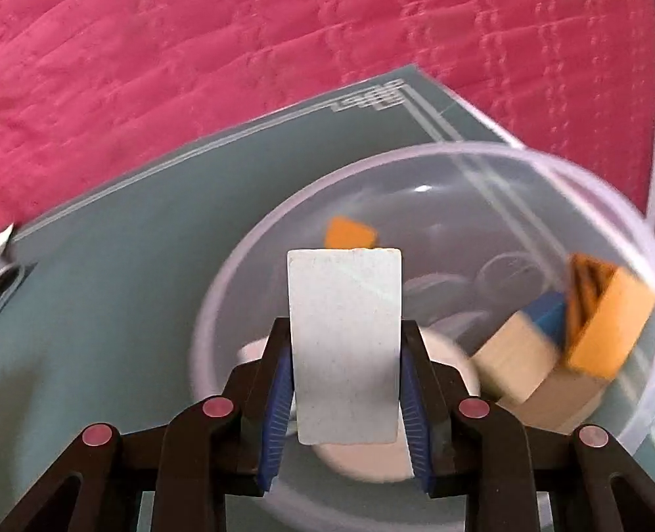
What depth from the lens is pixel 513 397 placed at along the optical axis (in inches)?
5.41

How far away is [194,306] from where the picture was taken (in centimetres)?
26.3

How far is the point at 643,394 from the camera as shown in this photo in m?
0.104

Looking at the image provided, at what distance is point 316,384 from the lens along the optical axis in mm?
106

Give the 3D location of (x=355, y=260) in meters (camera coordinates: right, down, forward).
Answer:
(0.007, -0.001, 0.104)

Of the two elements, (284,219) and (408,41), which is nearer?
(284,219)

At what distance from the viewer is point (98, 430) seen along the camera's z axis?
0.232 feet

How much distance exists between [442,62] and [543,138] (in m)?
0.216

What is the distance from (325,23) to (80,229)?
0.382 m

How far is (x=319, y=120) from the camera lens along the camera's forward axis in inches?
16.12

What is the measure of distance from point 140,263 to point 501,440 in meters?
0.317

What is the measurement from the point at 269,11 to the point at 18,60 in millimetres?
349

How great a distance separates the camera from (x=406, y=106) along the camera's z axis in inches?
14.79

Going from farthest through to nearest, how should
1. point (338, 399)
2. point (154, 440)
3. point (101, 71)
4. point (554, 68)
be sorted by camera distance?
point (554, 68), point (101, 71), point (338, 399), point (154, 440)

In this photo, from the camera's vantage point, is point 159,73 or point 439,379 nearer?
point 439,379

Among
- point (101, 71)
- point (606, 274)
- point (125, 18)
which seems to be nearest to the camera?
point (606, 274)

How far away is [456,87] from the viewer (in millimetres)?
484

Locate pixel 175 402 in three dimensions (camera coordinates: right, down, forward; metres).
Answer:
(-0.086, 0.078, 0.210)

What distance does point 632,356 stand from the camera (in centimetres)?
14.2

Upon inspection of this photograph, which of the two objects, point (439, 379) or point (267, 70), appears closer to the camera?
point (439, 379)

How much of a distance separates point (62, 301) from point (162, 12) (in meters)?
0.341

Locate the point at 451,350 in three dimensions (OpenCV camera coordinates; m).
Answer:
(0.050, 0.035, 0.157)

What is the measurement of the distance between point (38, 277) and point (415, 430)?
0.442 m
